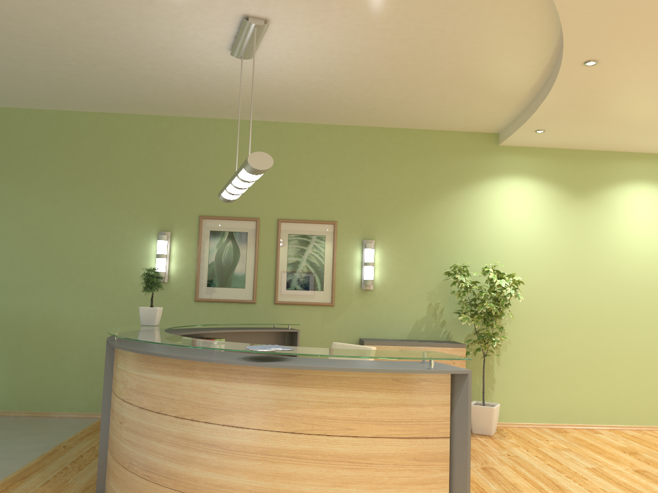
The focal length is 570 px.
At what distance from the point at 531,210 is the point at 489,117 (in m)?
1.31

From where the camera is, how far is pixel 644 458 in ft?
17.9

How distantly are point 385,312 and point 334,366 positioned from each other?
12.7 ft

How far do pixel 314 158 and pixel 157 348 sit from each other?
12.5 feet

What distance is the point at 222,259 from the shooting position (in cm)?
661

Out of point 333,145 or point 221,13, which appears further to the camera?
point 333,145

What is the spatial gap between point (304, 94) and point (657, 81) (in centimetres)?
321

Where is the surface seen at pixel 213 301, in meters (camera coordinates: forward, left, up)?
(6.54, 1.32, -0.63)

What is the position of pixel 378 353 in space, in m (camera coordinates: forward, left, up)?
(3.02, -0.26, -0.57)

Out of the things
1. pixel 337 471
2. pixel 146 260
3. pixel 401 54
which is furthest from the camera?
pixel 146 260

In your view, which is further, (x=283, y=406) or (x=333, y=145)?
(x=333, y=145)

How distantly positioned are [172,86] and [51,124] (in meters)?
1.88

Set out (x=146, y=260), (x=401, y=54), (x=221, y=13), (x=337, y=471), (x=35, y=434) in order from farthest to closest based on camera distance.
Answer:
(x=146, y=260) → (x=35, y=434) → (x=401, y=54) → (x=221, y=13) → (x=337, y=471)

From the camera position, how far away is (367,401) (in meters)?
2.88

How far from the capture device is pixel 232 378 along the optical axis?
302 centimetres

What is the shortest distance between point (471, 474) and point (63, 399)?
4.46 meters

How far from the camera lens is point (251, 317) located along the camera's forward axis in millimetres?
6569

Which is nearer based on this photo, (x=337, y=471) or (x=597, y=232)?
(x=337, y=471)

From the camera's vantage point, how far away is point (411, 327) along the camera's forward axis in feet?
21.9

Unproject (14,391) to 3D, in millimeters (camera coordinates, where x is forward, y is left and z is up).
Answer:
(6339, 3499, -1612)

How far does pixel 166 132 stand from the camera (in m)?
6.70

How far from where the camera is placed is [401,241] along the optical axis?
676 centimetres

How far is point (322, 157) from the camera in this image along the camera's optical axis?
6.79 meters
